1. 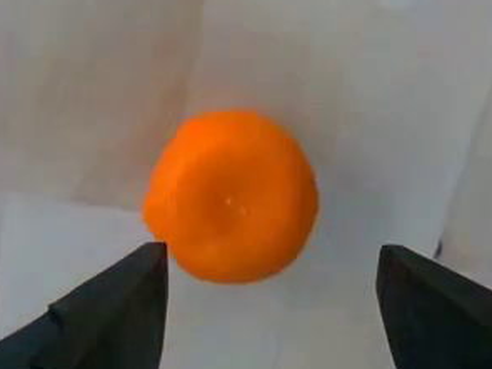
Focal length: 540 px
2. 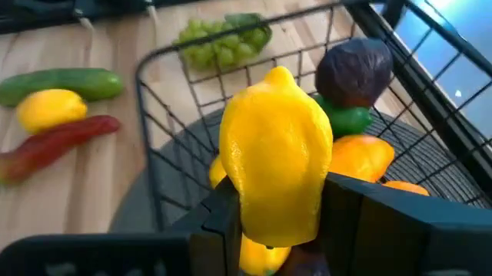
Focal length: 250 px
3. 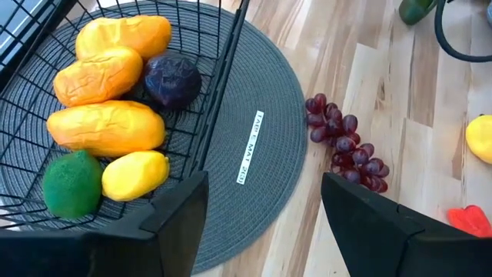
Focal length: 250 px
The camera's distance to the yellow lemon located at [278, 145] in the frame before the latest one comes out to 3.4 in.
